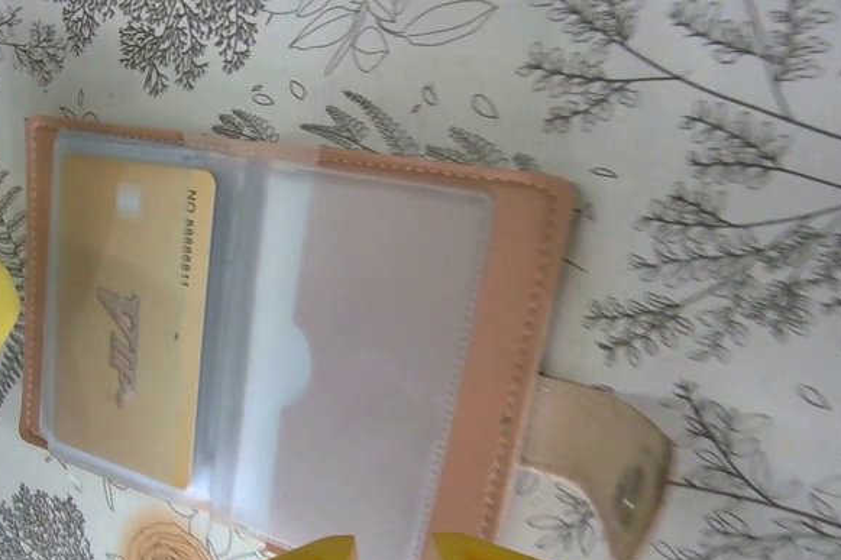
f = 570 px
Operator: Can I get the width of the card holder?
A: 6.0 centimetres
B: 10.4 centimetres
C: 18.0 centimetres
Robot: B
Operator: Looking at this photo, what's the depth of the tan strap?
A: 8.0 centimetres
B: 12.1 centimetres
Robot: B
